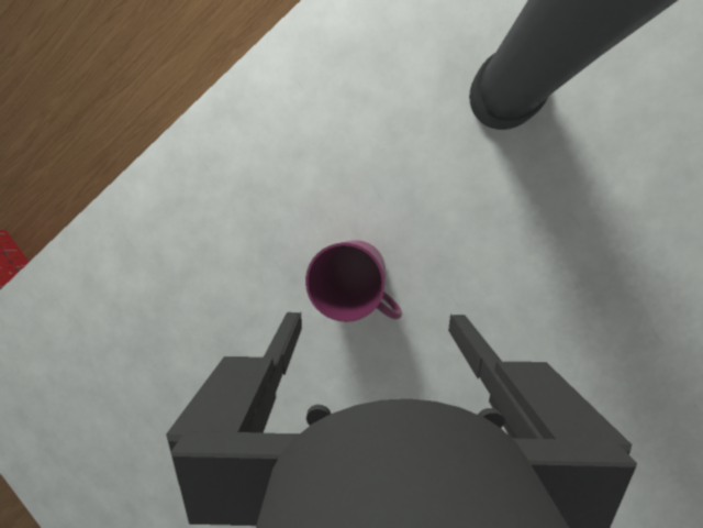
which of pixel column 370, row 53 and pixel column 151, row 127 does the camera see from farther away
Pixel column 151, row 127 sits farther back.
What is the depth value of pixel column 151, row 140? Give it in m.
I'd say 1.415 m.
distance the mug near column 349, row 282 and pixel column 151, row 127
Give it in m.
I get 1.616 m.
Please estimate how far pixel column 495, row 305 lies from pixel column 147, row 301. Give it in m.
Roughly 0.543 m.
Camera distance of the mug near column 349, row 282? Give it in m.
Its depth is about 0.399 m.
